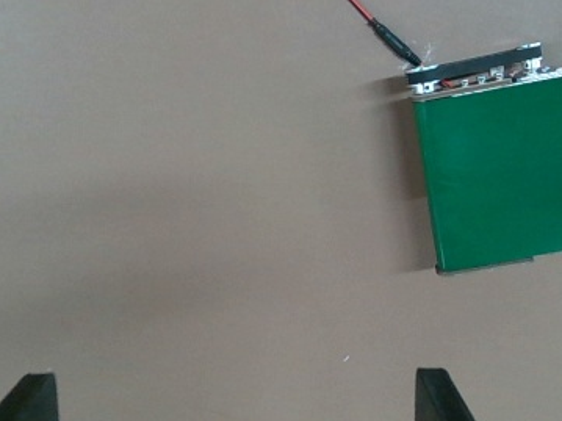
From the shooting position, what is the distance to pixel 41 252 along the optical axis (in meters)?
0.601

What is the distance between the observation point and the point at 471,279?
1.979ft

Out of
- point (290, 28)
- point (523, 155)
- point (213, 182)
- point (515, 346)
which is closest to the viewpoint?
point (523, 155)

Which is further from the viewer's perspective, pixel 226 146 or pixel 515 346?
pixel 515 346

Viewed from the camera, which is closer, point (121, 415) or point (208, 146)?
point (208, 146)

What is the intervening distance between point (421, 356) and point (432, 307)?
5.3 cm

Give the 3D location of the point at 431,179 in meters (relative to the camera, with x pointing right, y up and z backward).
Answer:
(0.126, 0.027, -0.509)

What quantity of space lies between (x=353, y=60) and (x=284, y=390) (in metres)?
0.339

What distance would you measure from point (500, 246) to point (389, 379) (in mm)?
196

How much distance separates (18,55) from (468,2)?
41.7 centimetres

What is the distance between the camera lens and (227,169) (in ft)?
1.893

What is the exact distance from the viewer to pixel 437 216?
0.516 metres

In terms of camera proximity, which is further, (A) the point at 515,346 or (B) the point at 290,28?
(A) the point at 515,346

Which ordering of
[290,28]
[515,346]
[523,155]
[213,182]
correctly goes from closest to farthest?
[523,155]
[290,28]
[213,182]
[515,346]

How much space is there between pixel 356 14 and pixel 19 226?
15.00 inches

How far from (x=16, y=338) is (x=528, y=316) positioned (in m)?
0.515

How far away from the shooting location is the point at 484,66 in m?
0.496

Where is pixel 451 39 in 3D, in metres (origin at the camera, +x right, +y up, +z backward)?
(0.156, 0.156, -0.541)

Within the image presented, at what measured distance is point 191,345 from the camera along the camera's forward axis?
62.6cm

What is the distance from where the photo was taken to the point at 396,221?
0.589 m

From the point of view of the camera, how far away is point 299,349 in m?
0.625

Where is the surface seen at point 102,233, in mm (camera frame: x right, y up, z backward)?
(-174, -22, -596)

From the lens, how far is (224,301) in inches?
24.12
